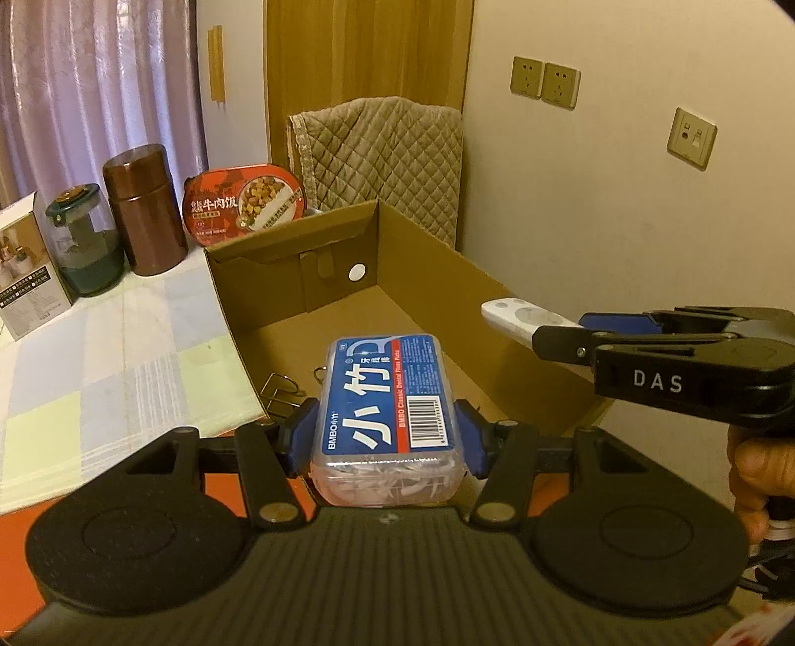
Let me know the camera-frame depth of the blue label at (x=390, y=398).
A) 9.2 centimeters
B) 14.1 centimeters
B)

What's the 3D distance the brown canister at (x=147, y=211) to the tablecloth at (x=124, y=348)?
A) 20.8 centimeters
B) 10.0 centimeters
A)

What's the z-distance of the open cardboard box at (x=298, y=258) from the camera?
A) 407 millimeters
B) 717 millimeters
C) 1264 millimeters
A)

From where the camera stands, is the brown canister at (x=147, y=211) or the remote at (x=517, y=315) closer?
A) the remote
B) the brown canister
A)

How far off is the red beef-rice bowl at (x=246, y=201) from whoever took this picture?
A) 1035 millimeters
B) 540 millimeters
B)

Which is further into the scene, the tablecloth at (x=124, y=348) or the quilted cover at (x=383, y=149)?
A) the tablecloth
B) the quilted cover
B)

